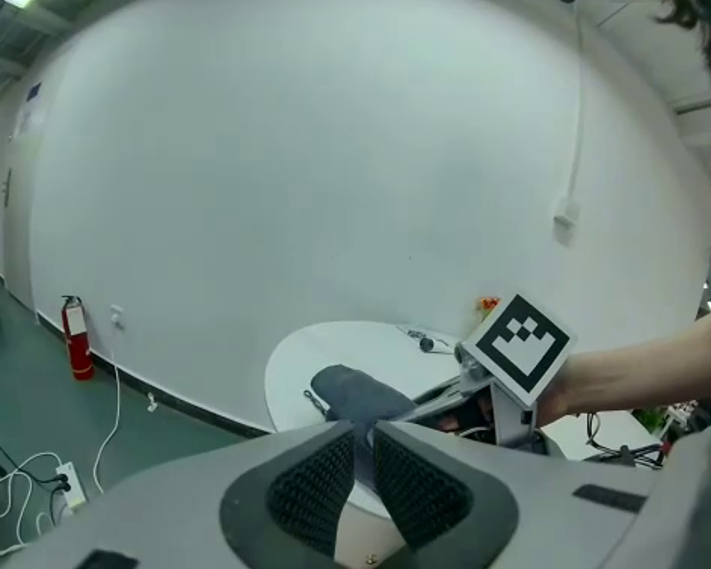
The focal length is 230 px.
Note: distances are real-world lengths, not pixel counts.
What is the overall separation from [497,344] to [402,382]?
303mm

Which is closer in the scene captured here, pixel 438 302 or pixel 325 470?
pixel 325 470

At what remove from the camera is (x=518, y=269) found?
717mm

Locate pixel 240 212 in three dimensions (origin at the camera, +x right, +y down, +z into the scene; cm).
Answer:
(-39.4, -25.5, 73.7)

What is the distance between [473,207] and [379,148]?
35.8cm

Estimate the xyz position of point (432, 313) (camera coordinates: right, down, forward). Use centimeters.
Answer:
(26.7, 9.7, 76.1)

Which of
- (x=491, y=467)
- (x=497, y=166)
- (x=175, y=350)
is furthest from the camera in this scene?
(x=175, y=350)

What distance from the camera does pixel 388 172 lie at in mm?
692

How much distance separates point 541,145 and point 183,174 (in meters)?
1.32

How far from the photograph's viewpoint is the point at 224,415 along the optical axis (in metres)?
0.89

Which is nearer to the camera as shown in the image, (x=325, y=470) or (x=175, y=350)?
(x=325, y=470)

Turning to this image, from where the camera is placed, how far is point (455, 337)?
2.486 feet

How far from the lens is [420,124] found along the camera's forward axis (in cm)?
65.8

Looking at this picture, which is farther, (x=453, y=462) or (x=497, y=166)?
(x=497, y=166)

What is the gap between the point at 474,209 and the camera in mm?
694

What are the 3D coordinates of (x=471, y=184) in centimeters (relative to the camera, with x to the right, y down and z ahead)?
(37.8, -33.7, 68.2)

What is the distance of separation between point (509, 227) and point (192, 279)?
1.18 m

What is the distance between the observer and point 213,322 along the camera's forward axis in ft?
2.67

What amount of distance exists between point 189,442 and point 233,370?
0.45m

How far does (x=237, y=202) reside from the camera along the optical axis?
2.402ft

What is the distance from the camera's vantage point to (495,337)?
0.480 ft

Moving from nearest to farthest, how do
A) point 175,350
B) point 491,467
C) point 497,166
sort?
1. point 491,467
2. point 497,166
3. point 175,350

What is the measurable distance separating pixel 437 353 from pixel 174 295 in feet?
3.30
